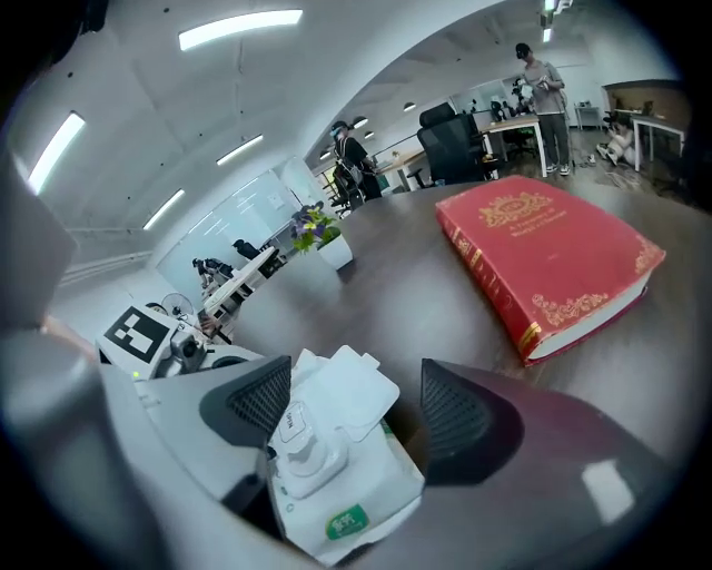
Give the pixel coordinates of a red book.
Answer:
[544, 262]

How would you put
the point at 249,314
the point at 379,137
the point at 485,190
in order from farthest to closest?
1. the point at 379,137
2. the point at 249,314
3. the point at 485,190

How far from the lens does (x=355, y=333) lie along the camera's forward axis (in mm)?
222

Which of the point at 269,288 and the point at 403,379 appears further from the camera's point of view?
the point at 269,288

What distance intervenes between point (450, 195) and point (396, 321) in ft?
1.291

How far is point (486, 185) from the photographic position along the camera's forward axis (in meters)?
0.230

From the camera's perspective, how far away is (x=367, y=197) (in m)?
2.180

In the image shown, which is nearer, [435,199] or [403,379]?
[403,379]

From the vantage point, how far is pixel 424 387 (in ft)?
0.251

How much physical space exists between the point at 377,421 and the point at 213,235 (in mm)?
5697

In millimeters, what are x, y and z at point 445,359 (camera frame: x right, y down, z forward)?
(84, 76, 137)

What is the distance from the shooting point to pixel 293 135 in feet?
13.060

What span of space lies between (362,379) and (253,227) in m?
5.461

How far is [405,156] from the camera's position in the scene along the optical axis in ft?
6.189

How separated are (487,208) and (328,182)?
5911 millimetres

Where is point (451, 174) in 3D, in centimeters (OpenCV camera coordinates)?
(88.6, -96.2, 129.2)

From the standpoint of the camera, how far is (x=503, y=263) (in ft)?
0.401

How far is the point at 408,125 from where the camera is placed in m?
3.602
